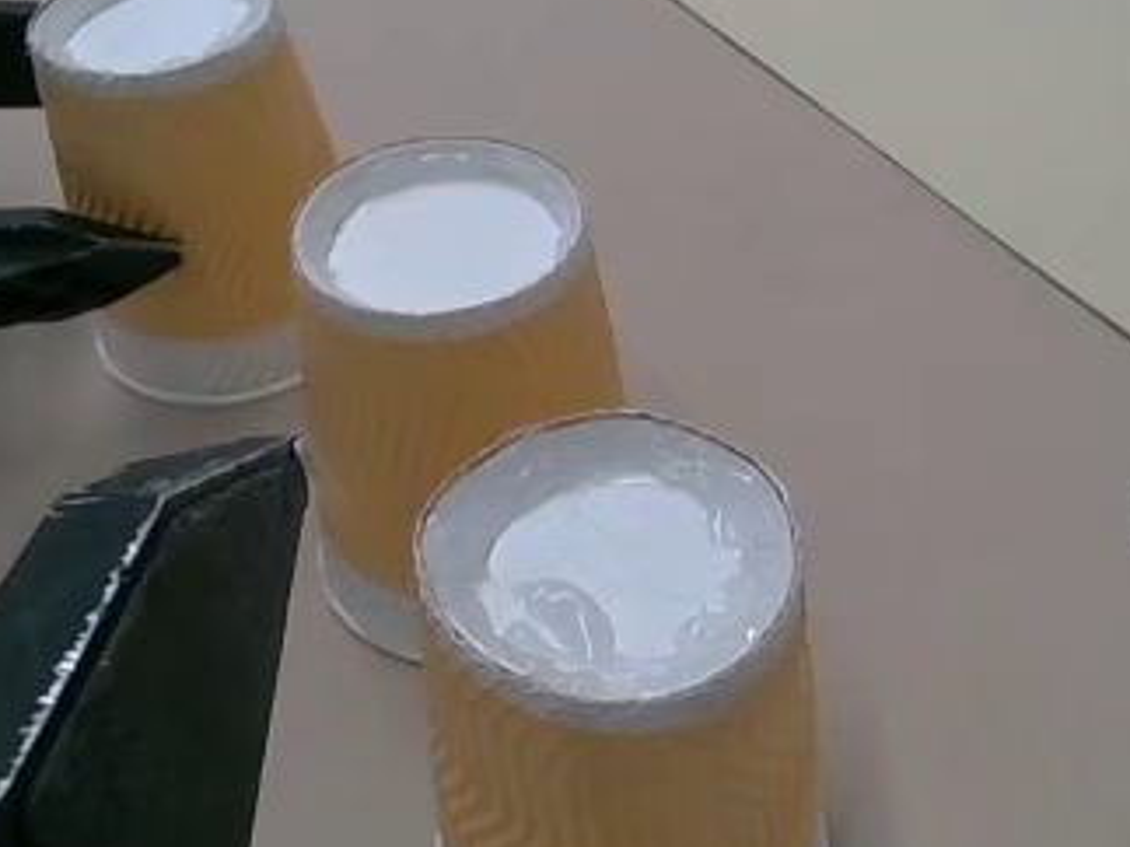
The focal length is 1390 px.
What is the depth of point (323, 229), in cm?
24.4
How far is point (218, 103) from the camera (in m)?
0.29
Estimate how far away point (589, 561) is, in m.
0.18
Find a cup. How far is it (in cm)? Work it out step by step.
Location: (180, 103)
Edges: (70, 208), (329, 148)
Size in pixels = √((329 − 70)² + (208 − 148)²) = 266 px
Physical size ≈ 5.8 cm
Distance from the camera = focal length × physical size ÷ size in pixels = 1390 × 5.8 ÷ 266 = 30.3 cm
